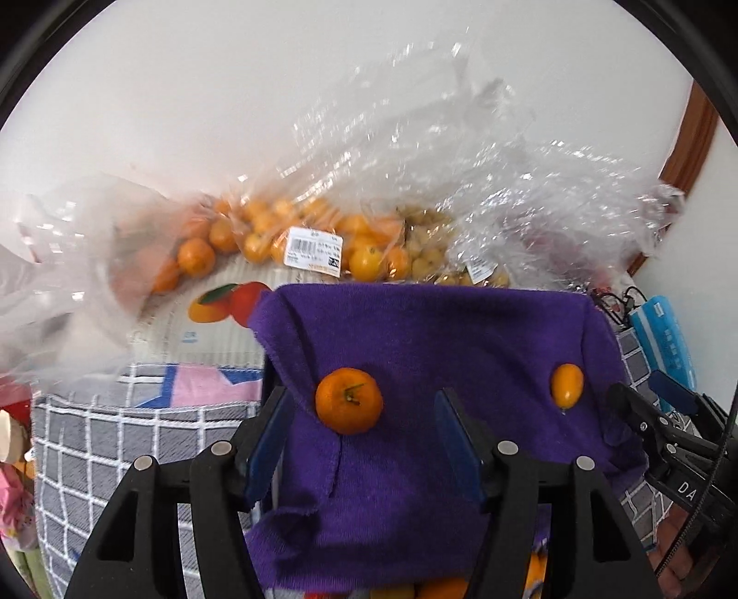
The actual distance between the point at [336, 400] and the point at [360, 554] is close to 0.105 meters.
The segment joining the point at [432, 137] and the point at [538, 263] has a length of 0.161 meters.
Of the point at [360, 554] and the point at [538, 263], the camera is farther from the point at [538, 263].
